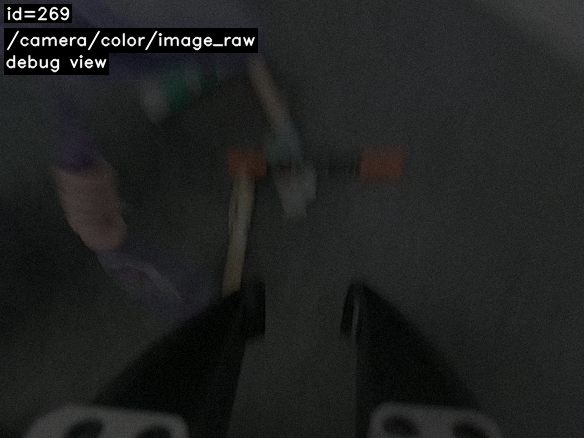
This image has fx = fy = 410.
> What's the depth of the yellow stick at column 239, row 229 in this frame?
Close to 11.0 in.
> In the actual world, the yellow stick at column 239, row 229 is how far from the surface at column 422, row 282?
Looks like 5.5 in.
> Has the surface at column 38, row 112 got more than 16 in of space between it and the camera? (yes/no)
No.
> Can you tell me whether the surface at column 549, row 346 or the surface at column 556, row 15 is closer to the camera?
The surface at column 549, row 346, I think.
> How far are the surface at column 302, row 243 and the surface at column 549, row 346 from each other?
Just about 7.9 in.
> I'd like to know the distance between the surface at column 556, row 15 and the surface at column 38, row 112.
approx 19.1 in
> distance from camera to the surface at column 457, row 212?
I'd estimate 13.0 in.
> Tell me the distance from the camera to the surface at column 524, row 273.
12.8 in from the camera.
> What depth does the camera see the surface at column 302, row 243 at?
Looks like 11.6 in.
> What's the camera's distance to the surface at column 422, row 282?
The depth is 11.9 in.
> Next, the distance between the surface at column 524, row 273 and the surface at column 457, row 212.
Best guess: 2.7 in.
